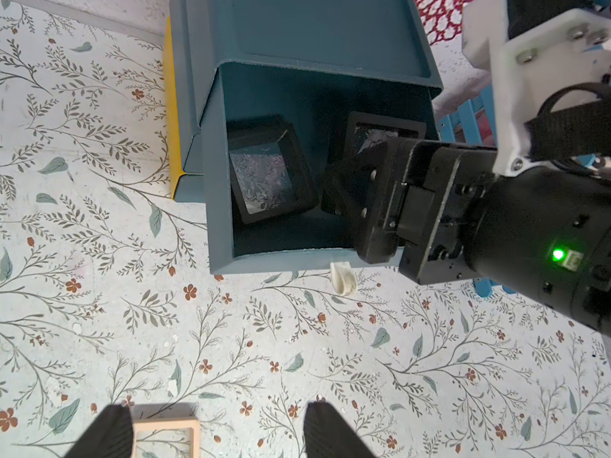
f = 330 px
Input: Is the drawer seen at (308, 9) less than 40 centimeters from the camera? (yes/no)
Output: yes
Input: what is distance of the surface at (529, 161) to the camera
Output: roughly 18.1 centimeters
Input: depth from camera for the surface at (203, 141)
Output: roughly 24.5 centimeters
